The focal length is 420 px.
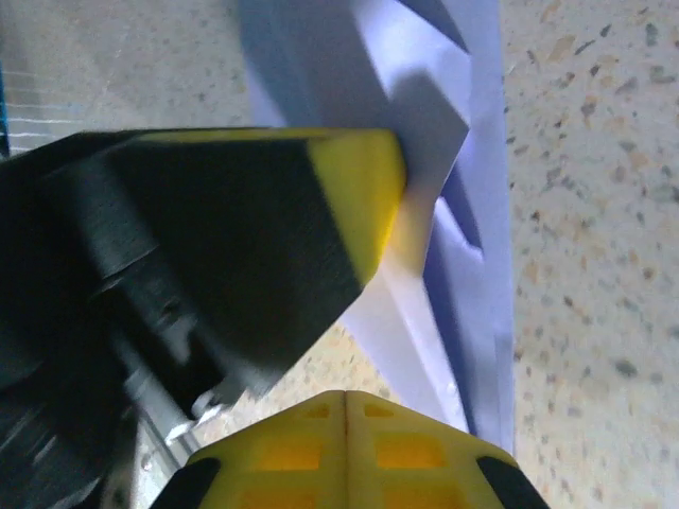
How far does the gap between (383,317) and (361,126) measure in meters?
0.06

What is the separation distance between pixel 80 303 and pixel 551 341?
0.10m

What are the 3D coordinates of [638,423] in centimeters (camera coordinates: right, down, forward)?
(6.3, 3.5, 8.8)

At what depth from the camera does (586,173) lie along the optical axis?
0.09 meters

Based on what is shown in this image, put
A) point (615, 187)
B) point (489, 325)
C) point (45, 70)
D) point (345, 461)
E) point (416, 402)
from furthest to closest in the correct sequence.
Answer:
point (45, 70) → point (416, 402) → point (489, 325) → point (615, 187) → point (345, 461)

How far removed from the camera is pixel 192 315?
0.08m

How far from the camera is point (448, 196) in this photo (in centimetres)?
10.8

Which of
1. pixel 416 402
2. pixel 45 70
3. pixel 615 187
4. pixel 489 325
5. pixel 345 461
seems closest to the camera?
pixel 345 461

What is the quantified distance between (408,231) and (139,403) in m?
0.08

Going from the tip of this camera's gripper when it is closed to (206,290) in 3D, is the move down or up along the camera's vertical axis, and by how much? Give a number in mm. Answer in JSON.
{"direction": "up", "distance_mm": 29}

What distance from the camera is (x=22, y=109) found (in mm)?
390

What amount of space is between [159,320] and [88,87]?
0.26m

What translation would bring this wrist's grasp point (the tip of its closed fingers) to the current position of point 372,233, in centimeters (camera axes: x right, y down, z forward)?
(0.6, -4.0, 0.1)

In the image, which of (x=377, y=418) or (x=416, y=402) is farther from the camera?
(x=416, y=402)

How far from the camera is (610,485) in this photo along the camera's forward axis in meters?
0.09

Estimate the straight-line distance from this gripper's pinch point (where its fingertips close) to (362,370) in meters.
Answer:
0.05

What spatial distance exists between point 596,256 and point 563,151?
0.077 feet

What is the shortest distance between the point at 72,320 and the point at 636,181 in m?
0.11

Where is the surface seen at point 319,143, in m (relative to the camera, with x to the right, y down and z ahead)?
(-0.004, -0.022, 0.080)

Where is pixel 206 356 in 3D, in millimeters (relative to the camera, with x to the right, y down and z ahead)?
(-28, 20, 86)

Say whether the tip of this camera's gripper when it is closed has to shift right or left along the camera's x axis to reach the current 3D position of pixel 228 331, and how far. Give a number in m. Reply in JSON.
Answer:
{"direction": "left", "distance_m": 0.024}

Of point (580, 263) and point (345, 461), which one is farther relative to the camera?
point (580, 263)

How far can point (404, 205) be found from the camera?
0.12 meters

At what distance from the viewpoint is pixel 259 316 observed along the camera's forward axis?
8.6 centimetres

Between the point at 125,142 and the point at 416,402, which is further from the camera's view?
the point at 416,402

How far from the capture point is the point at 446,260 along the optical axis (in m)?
0.11

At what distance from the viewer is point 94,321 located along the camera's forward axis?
76 mm
